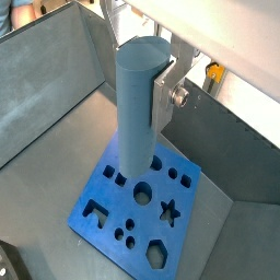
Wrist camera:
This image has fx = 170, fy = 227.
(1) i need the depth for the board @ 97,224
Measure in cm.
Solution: 35.4 cm.
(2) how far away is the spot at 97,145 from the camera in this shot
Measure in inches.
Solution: 19.3 in.
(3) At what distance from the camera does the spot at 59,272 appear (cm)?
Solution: 35.5 cm.
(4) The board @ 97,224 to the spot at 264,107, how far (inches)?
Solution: 23.3 in.
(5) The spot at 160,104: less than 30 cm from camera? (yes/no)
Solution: Yes.
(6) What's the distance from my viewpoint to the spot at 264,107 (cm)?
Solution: 56.8 cm.
